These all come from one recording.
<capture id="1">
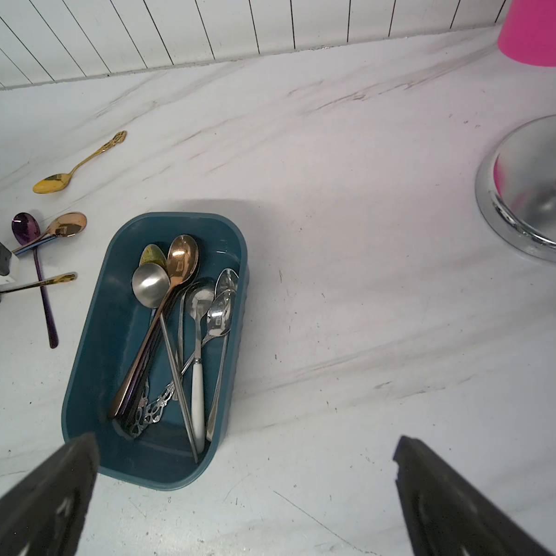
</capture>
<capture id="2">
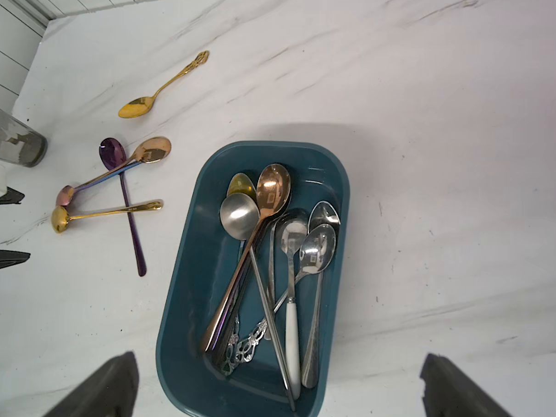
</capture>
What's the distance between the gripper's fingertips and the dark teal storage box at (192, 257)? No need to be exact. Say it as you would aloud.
Two hundred fifty-two millimetres.
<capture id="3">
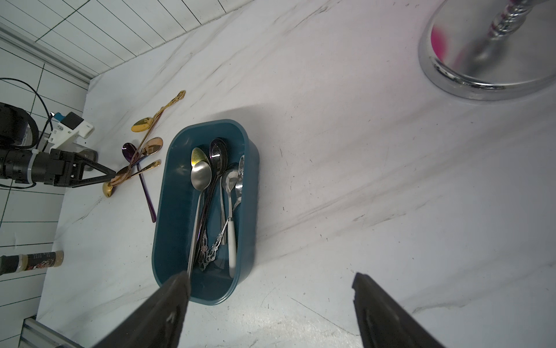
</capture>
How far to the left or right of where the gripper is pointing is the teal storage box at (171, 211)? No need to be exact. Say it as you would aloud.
Left: one hundred seventy-two millimetres.
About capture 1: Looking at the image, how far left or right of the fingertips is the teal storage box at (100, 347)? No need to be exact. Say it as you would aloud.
Left: one hundred sixty millimetres.
